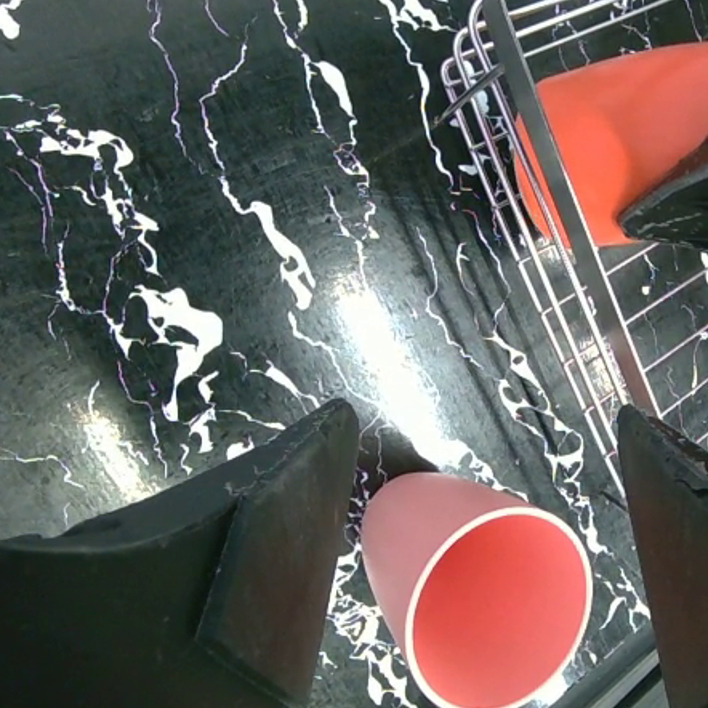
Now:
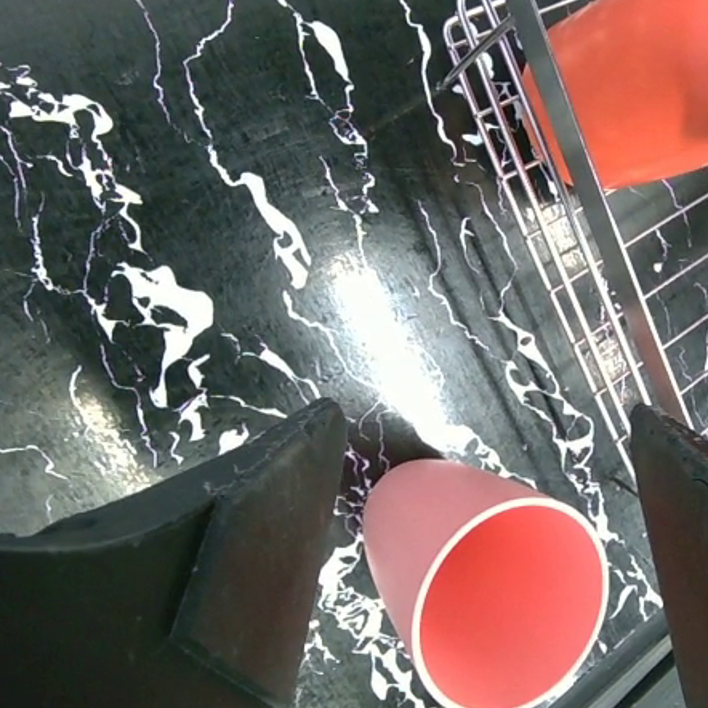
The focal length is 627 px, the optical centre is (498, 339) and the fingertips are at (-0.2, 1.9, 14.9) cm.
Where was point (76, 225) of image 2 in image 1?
[97, 249]
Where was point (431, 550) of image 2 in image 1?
[424, 558]
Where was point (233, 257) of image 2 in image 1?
[242, 279]
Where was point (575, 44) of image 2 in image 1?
[562, 86]
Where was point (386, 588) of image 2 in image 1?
[382, 595]
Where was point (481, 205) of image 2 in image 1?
[476, 231]
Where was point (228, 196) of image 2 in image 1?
[238, 223]
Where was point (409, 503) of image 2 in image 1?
[405, 514]
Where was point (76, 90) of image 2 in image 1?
[100, 126]
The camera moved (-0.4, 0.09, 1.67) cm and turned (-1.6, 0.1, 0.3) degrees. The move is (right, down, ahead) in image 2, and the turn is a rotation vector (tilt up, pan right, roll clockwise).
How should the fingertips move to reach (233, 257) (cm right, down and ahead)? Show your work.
In image 1: (242, 279)
Lens distortion: small
Corrected for the turn = (242, 279) rotated by (1.6, -0.1, -0.3) degrees = (240, 263)
Disparity in x = 240 - 233 = 7 px, too small to triangulate
Estimated depth ~ 26.1 cm
Right of the camera ~ -11.2 cm
Down from the camera ~ -3.4 cm
Offset = (right, down, depth) - fingertips = (-11.2, -3.4, 26.1) - (-0.2, 1.9, 14.9) = (-11.0, -5.3, 11.2) cm
Between the fingers? no
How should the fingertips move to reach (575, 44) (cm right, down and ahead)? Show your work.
In image 1: (562, 86)
Lens distortion: small, but the point shifts too little to triangulate reliably
Estimated depth ~ 24.9 cm
Right of the camera = (x - centre x) * depth / focal length = (575 - 498) * 24.9 / 627 = 3.1 cm
Down from the camera = (y - centre y) * depth / focal length = (44 - 339) * 24.9 / 627 = -11.7 cm
Offset = (right, down, depth) - fingertips = (3.1, -11.7, 24.9) - (-0.2, 1.9, 14.9) = (3.3, -13.6, 10.0) cm
Between the fingers? no
